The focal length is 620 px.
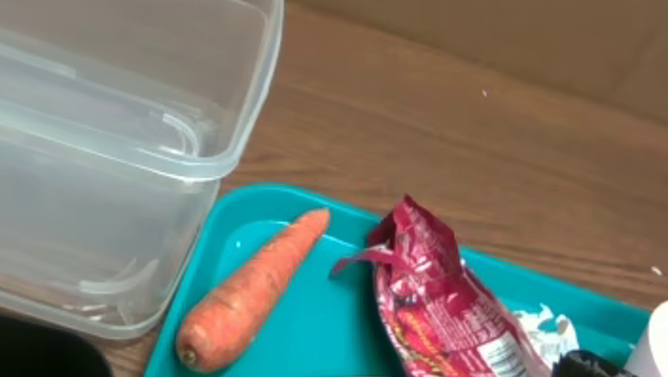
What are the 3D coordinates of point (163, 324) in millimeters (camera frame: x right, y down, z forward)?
(-77, 61, 271)

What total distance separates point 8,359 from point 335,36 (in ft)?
1.398

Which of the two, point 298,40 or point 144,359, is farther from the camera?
point 298,40

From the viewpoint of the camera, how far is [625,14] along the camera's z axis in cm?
60.2

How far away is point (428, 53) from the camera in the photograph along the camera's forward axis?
61.1 centimetres

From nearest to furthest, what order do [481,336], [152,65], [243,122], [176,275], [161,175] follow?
[161,175] → [243,122] → [176,275] → [481,336] → [152,65]

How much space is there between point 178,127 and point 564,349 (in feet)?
0.788

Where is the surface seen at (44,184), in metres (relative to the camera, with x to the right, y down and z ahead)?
(-0.108, -0.001, 0.218)

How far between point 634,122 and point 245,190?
1.575ft

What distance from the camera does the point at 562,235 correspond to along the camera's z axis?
0.454 meters

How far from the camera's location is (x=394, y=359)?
1.020 ft

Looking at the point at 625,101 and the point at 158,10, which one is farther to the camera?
the point at 625,101

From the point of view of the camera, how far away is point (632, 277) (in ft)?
1.460

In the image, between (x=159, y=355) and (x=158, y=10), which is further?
(x=158, y=10)

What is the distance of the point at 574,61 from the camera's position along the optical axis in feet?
2.067

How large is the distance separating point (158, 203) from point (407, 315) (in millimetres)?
150

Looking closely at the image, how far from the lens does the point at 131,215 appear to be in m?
0.222

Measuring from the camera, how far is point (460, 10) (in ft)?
1.963

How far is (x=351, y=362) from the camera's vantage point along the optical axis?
299mm

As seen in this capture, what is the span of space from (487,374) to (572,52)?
43.4cm

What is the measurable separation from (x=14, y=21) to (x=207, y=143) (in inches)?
5.50

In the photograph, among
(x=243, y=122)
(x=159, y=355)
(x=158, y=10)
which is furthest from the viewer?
(x=158, y=10)

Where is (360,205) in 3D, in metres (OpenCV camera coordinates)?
(0.015, 0.010, 0.396)
